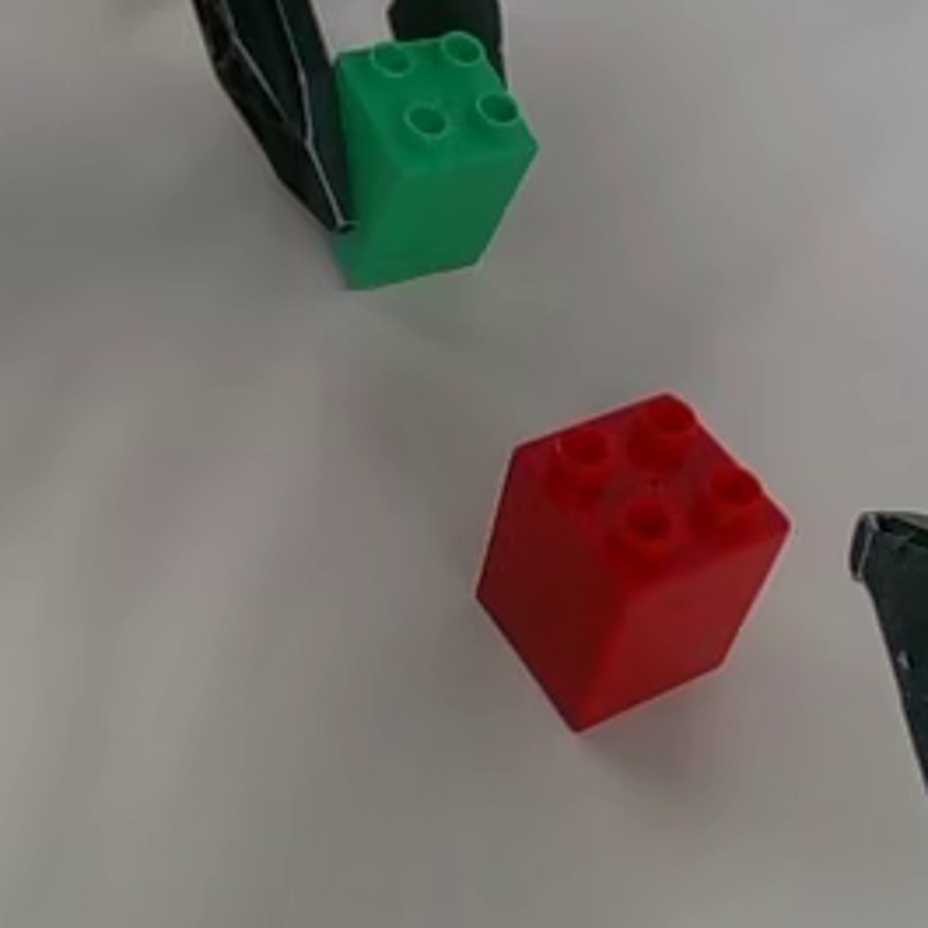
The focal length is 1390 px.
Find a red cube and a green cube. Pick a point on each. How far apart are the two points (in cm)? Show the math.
Red cube: pixel (639, 544), depth: about 19.6 cm
Green cube: pixel (442, 145), depth: about 26.5 cm
Difference in the image plane: about 7.5 cm
Depth difference = 26.5 - 19.6 = 6.9 cm
Total distance = sqrt(difference in the image plane^2 + depth difference^2) = sqrt(7.5^2 + 6.9^2) = 10.2 cm
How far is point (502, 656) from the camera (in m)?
0.236
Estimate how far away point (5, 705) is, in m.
0.221
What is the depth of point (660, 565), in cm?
19.9
